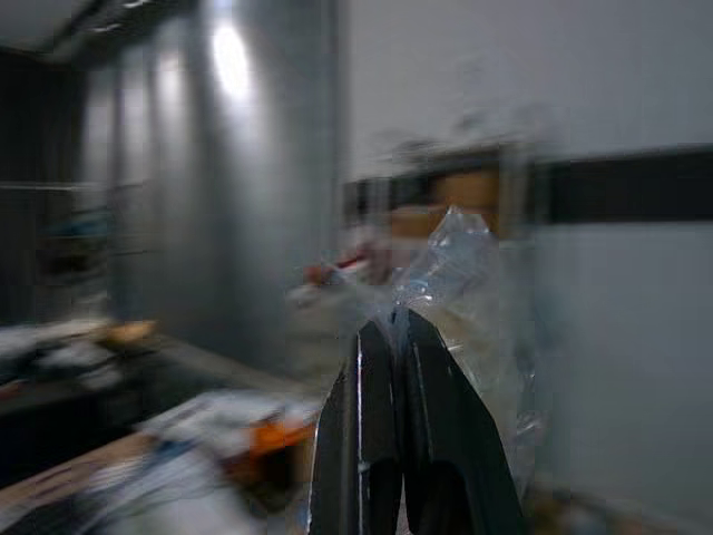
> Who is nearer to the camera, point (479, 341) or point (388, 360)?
Point (388, 360)
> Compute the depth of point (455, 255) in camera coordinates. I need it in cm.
13.7 centimeters
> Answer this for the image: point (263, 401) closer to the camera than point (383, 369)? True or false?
False
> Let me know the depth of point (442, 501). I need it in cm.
6.6 centimeters
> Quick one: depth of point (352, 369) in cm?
8.1 centimeters
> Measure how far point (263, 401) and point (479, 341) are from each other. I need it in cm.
85.1 centimeters
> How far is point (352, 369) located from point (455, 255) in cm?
6.7 centimeters
